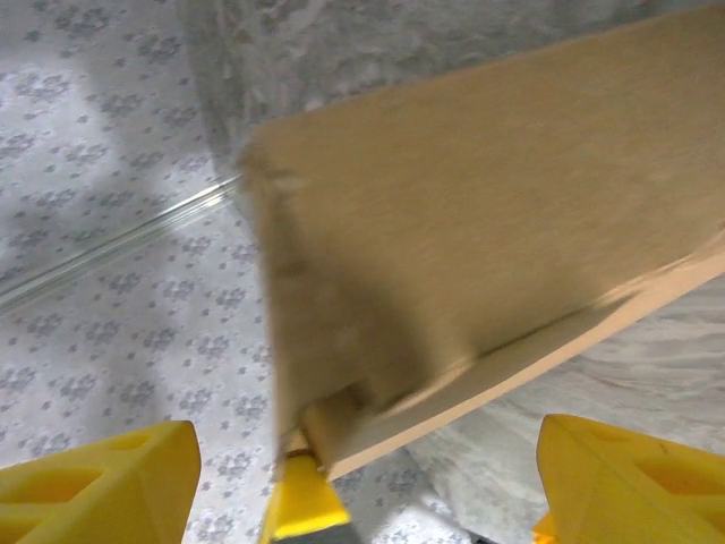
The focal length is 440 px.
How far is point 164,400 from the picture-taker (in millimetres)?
678

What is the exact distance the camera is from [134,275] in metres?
0.740

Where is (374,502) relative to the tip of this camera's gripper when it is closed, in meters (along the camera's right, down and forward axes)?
(0.015, 0.319, 0.585)

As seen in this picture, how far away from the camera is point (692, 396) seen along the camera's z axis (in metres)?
0.192

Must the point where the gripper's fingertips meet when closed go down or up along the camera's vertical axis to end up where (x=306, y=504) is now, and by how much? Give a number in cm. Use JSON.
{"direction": "down", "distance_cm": 6.9}

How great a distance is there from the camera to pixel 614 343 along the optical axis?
214mm

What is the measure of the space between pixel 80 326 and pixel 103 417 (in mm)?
149

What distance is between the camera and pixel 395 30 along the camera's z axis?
22.5 centimetres

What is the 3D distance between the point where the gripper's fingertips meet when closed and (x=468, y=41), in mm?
174

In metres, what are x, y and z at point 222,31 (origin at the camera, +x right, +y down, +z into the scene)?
(-0.133, -0.228, 0.414)

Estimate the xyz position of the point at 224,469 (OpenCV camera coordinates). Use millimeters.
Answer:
(-208, 295, 657)

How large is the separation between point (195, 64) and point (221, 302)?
1.229 ft

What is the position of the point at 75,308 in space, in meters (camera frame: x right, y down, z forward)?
(-0.463, 0.058, 0.703)

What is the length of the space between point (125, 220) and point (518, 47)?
0.725 metres

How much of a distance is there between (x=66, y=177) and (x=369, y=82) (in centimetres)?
51.0

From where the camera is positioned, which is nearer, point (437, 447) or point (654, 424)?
point (654, 424)

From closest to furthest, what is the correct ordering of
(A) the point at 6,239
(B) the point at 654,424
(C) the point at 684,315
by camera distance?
(C) the point at 684,315, (B) the point at 654,424, (A) the point at 6,239

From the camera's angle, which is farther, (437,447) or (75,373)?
(75,373)

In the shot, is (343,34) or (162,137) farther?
(162,137)

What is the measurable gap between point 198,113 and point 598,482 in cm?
68.3

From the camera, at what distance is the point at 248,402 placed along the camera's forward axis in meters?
0.699

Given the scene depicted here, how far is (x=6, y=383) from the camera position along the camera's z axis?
64.8 centimetres

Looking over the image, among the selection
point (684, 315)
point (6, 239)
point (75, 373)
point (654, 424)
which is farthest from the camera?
point (75, 373)

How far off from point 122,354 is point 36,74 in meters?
0.413

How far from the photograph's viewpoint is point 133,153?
62.2 centimetres

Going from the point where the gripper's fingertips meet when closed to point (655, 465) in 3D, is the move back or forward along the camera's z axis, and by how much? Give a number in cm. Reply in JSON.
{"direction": "back", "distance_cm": 2.2}

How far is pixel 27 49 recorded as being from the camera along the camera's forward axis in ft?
1.405
